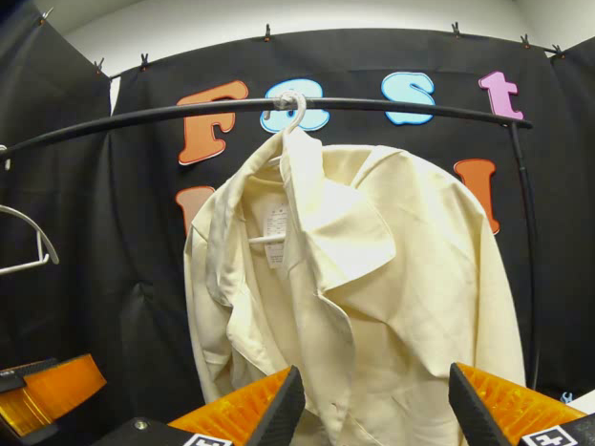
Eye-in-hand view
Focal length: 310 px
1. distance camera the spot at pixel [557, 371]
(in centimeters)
76.1
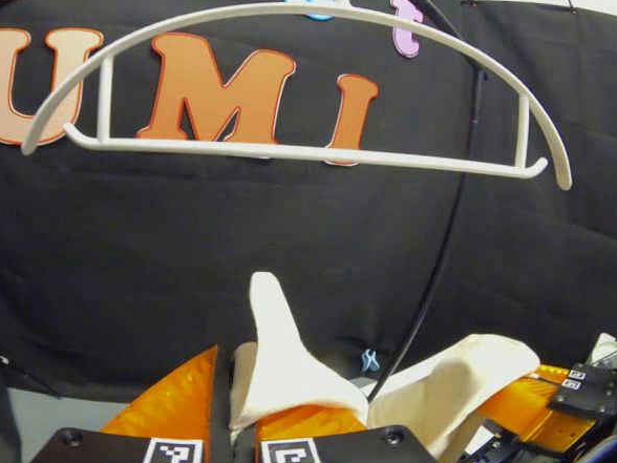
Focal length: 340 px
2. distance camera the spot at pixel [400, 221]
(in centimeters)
111.0
